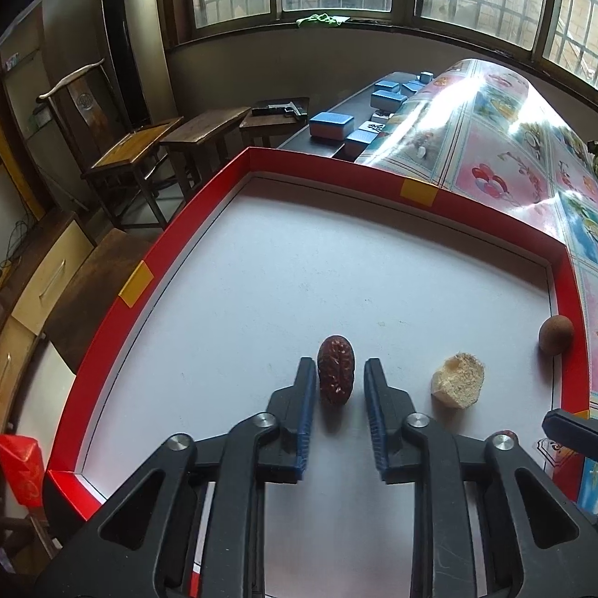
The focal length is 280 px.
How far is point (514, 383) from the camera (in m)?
0.136
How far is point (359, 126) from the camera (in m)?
0.276
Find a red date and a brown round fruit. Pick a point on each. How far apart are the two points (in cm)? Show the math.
Red date: at (335, 360), depth ≈ 11.8 cm
Brown round fruit: at (557, 330), depth ≈ 13.3 cm
Gap in the image plane ≈ 13.4 cm
Depth gap = 13.3 - 11.8 = 1.5 cm
Total distance = sqrt(gap in the image plane^2 + depth gap^2) = sqrt(13.4^2 + 1.5^2) = 13.5 cm
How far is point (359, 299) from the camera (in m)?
0.158
